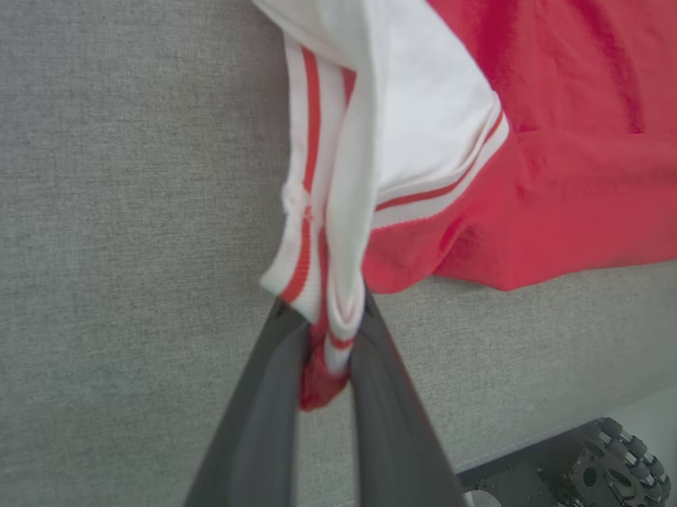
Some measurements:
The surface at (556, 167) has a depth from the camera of 0.187 m.
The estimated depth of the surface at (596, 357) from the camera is 0.224 m.
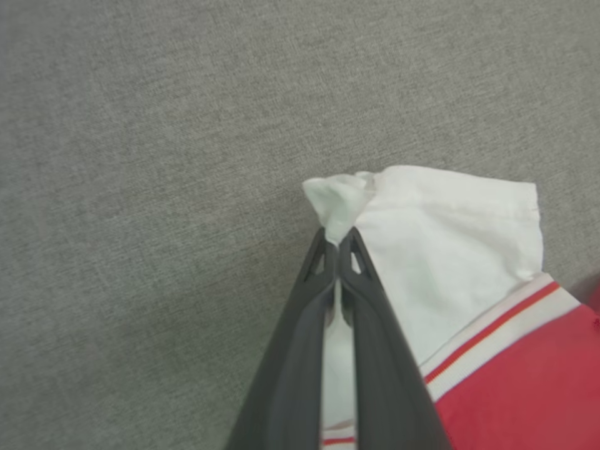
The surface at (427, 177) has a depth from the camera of 0.129 m.
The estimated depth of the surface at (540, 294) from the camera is 0.136 m.
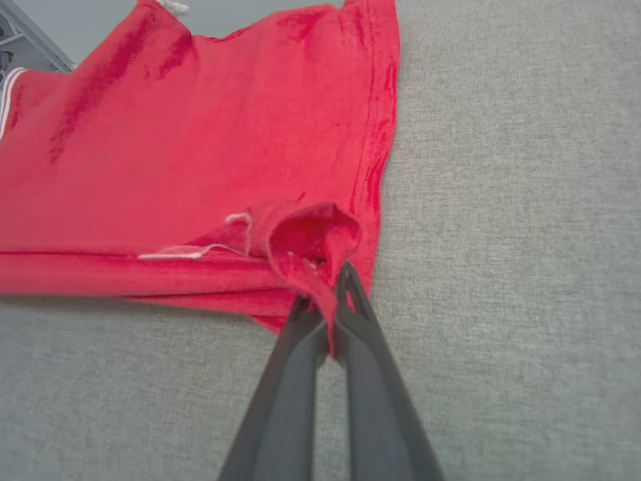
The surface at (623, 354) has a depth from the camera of 0.115 m.
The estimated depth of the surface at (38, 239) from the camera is 0.197 m.
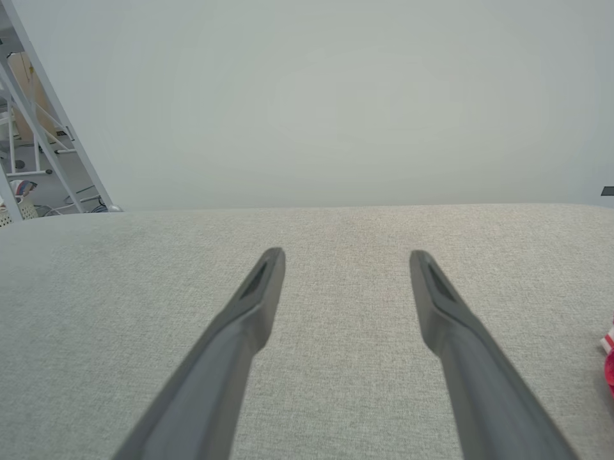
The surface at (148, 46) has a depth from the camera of 0.611 m.
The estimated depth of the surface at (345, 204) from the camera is 0.694 m.
